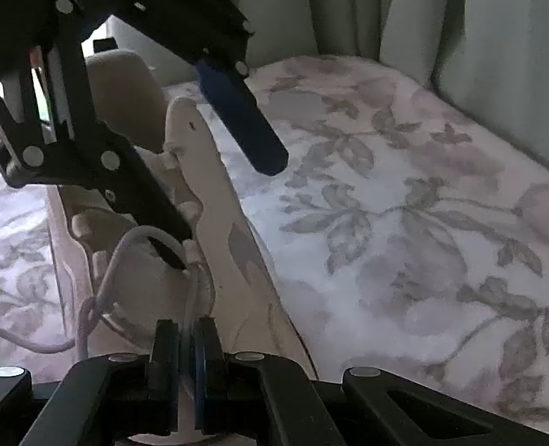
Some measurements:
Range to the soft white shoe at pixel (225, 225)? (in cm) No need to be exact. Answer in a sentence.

The z-distance from the camera to the soft white shoe at pixel (225, 225) is 19cm.

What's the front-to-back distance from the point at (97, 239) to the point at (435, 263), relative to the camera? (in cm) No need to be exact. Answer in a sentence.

The depth gap between the point at (97, 239) and the farther point at (435, 263) is 11cm.

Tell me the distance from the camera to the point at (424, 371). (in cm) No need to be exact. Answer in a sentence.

From the look of it, the point at (424, 371) is 23cm from the camera.

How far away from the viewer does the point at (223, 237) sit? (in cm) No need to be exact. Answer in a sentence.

The distance between the lens and the point at (223, 237) is 19cm.

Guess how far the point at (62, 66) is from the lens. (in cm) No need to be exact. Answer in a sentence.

The point at (62, 66) lies at roughly 16cm from the camera.

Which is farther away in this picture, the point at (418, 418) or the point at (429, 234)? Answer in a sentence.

In terms of distance to the camera, between the point at (418, 418) and the point at (429, 234) the larger belongs to the point at (429, 234).

